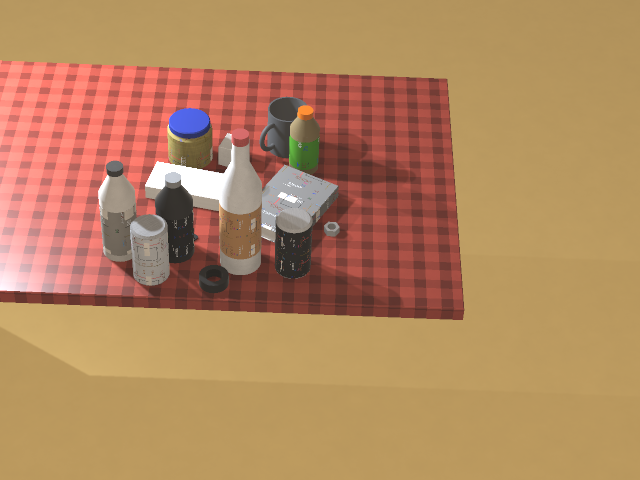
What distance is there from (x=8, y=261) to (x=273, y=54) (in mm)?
2034

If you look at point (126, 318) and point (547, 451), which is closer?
point (547, 451)

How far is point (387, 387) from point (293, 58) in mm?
1370

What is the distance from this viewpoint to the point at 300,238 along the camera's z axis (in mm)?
2602

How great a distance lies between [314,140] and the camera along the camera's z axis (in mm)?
2834

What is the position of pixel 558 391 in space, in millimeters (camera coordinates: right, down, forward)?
(586, 372, 3592)

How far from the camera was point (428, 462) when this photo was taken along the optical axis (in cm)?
341.7

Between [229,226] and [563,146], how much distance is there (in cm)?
191.9

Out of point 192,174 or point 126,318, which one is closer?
point 192,174

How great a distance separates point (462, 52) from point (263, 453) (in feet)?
5.642

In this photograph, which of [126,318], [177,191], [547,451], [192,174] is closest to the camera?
[177,191]

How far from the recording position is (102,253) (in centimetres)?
270.4

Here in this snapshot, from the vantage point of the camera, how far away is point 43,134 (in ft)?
9.679

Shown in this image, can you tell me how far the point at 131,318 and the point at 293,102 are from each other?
1021mm

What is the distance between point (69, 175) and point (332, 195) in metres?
0.518

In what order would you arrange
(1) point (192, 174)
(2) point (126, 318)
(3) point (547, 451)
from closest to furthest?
1. (1) point (192, 174)
2. (3) point (547, 451)
3. (2) point (126, 318)

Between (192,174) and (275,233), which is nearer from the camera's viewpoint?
(275,233)

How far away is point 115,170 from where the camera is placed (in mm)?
2567

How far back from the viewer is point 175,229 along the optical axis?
2635 mm

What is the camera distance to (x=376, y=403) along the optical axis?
11.624ft

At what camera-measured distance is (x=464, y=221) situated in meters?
4.034

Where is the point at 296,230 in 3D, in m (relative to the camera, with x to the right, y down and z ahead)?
(-0.042, -0.017, 2.591)

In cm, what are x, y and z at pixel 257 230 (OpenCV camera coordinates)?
(-11.2, -1.7, 262.1)
